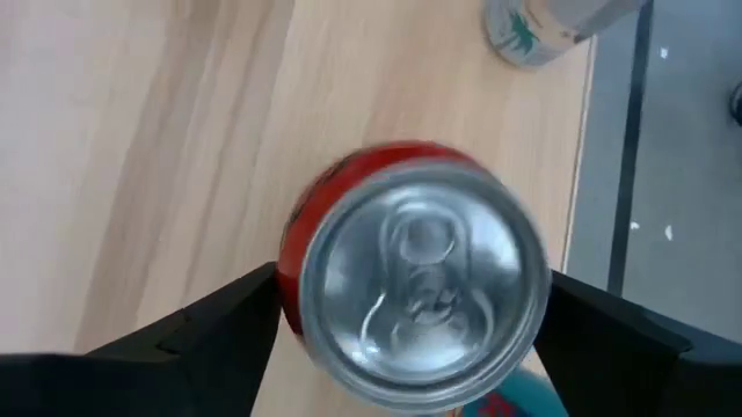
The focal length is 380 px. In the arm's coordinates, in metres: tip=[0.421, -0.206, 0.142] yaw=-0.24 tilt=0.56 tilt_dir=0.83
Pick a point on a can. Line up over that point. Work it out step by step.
Can: at (415, 277)
Where the gripper would land: (404, 275)
Error right in the picture: about -0.008 m (measured parallel to the ground, though from here the point appears right of the landing spot)
Error up in the picture: about 0.001 m
Picture right, in the arm's axes = (cos(yaw), sin(yaw)) = (cos(-0.24), sin(-0.24)) = (0.971, -0.238)
Picture up, in the arm's axes = (-sin(yaw), cos(yaw)) = (0.238, 0.971)
Move = error right * picture right + error up * picture up = -0.008 * (0.971, -0.238) + 0.001 * (0.238, 0.971) = (-0.008, 0.003) m
Goal = tip + move = (0.421, -0.206) + (-0.008, 0.003) = (0.413, -0.203) m
Length of the move = sqrt((-0.008)^2 + 0.003^2) = 0.009 m
Lined up before moving (within 0.02 m)? 0.009 < 0.02, so yes
